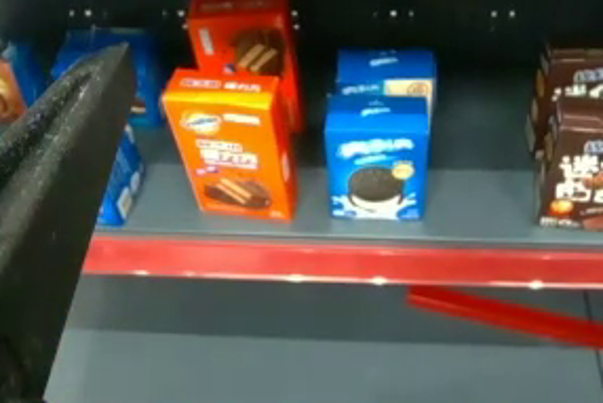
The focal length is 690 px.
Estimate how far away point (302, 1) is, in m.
0.857
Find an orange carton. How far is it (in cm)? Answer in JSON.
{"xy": [224, 108], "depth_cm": 62.4}
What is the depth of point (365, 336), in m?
1.104
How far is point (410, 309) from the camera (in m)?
1.131
